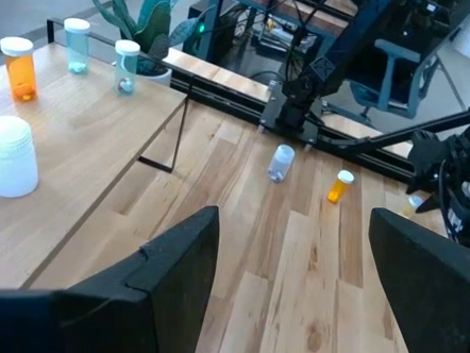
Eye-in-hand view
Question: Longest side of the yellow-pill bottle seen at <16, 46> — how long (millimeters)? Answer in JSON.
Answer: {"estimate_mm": 65}

